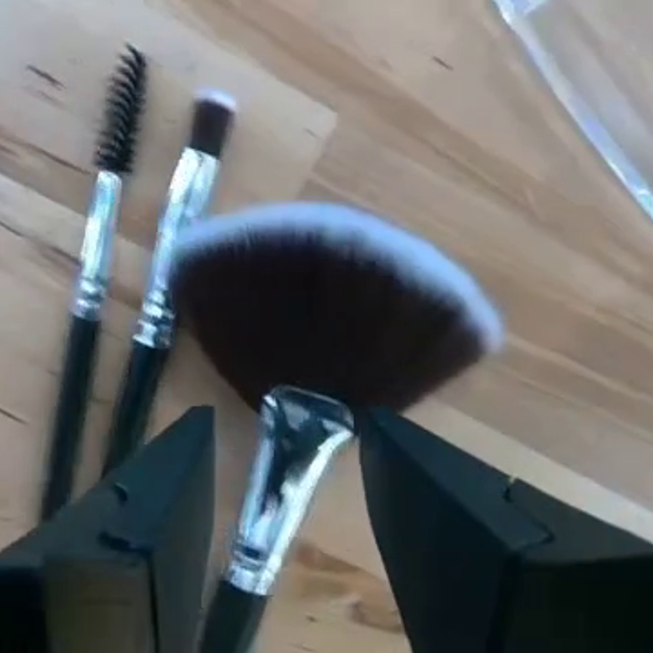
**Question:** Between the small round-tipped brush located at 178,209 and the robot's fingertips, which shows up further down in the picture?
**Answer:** the robot's fingertips

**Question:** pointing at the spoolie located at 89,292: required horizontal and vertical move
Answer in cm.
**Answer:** left: 4.3 cm, up: 1.9 cm

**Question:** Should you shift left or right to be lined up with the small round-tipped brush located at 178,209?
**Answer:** left

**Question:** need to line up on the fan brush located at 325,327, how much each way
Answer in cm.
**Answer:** right: 0.7 cm, up: 1.2 cm

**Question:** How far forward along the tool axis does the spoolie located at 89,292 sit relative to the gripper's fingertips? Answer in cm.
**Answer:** around 2.5 cm

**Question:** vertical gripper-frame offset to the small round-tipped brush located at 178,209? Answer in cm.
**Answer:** up: 3.5 cm

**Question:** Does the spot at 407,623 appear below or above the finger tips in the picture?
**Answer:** below

